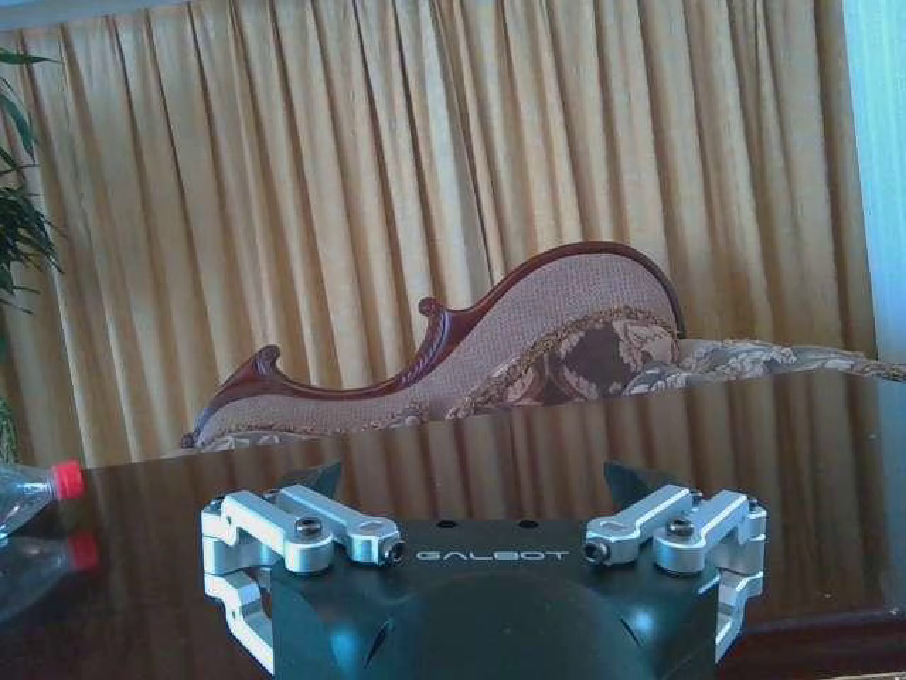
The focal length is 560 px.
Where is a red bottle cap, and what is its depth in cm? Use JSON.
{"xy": [67, 473], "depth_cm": 47.2}
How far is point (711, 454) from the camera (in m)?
0.439
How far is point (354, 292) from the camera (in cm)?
231.7
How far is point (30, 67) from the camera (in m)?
2.287
